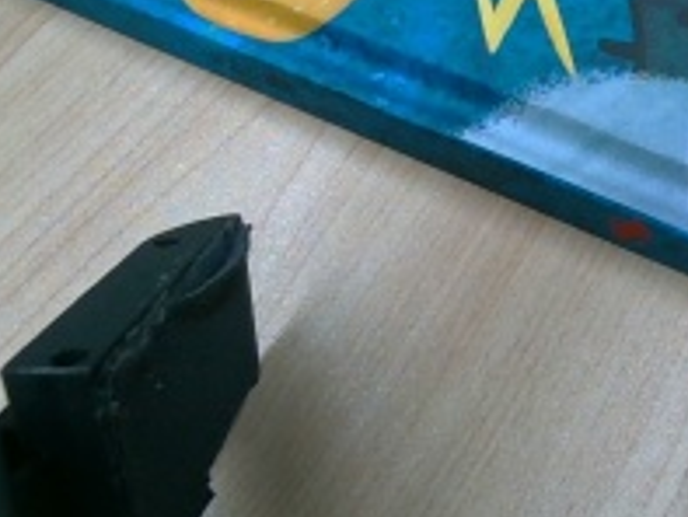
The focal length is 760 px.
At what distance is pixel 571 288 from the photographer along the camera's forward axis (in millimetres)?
109

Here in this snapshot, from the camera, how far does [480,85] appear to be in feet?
0.358

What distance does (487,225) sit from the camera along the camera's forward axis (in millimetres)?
116

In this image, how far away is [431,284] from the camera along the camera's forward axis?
0.370 ft

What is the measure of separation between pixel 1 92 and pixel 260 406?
74mm

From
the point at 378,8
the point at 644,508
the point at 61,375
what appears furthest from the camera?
the point at 378,8

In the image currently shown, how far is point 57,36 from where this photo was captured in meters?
0.145

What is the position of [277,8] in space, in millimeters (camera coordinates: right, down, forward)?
(-10, -39, 123)

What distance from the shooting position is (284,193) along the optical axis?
12.4 cm

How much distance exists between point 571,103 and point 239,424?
0.213ft

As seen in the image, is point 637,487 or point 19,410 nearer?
point 19,410

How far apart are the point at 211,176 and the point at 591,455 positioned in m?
0.073

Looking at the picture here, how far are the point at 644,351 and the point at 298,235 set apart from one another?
0.055 m

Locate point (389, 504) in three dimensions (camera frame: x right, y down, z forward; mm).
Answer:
(6, 32, 99)

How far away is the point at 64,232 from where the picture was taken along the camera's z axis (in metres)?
0.126

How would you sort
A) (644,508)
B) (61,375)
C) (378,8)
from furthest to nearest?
(378,8)
(644,508)
(61,375)

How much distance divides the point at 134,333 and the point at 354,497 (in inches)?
1.68

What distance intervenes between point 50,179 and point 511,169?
74mm

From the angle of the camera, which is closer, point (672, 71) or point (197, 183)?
point (672, 71)

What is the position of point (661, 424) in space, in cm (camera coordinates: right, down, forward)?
(4.3, 2.3, 9.8)

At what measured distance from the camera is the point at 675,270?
10.7 cm

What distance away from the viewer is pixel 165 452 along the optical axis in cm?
7.5

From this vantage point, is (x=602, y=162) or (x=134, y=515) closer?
(x=134, y=515)
